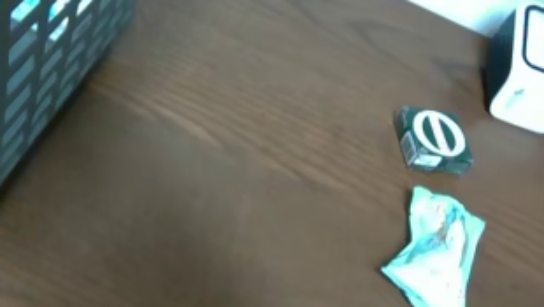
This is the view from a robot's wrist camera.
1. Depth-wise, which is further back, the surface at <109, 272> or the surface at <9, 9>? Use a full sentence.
Checking the surface at <109, 272> against the surface at <9, 9>, the farther from the camera turns out to be the surface at <109, 272>.
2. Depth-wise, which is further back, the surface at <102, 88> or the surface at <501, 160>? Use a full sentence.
Checking the surface at <102, 88> against the surface at <501, 160>, the farther from the camera turns out to be the surface at <501, 160>.
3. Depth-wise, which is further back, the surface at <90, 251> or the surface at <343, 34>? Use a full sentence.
Checking the surface at <90, 251> against the surface at <343, 34>, the farther from the camera turns out to be the surface at <343, 34>.
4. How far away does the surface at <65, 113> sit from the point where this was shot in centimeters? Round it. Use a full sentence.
In this image, the depth of the surface at <65, 113> is roughly 46 cm.
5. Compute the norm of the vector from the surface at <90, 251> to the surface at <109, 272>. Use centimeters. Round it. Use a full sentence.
The estimated distance from the surface at <109, 272> to the surface at <90, 251> is 2 cm.
